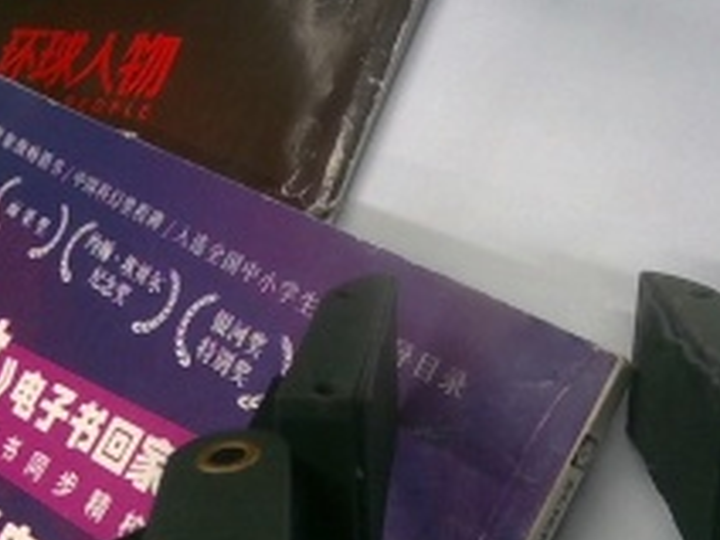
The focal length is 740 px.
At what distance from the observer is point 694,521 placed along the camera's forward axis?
0.07 m

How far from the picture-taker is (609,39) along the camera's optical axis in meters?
0.13

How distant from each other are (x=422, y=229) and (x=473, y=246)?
0.037 ft

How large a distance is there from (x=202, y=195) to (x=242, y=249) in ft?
0.07

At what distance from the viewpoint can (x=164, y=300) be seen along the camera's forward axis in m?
0.14

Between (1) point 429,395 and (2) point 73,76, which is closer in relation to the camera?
(1) point 429,395

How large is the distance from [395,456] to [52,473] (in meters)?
0.07

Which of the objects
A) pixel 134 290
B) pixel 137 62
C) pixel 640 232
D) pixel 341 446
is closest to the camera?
pixel 341 446

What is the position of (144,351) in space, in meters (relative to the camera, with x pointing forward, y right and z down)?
(0.134, -0.037, 0.014)

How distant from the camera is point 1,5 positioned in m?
0.24

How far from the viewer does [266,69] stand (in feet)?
0.55

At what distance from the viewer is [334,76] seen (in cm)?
15.5

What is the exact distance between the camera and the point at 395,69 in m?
0.15

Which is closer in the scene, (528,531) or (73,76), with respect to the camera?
(528,531)

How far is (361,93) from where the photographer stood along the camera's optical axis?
0.494 ft

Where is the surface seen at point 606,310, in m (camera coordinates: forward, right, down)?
(0.111, 0.038, 0.006)

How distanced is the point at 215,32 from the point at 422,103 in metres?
0.06

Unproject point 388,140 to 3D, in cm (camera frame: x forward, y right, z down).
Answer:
(14.7, 0.6, -2.5)

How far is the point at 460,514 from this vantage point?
8.9cm

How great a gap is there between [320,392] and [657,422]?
0.04m

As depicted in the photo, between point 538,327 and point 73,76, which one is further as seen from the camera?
point 73,76

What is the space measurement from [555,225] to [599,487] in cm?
4.8

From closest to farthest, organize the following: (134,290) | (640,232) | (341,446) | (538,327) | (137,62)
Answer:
1. (341,446)
2. (538,327)
3. (640,232)
4. (134,290)
5. (137,62)
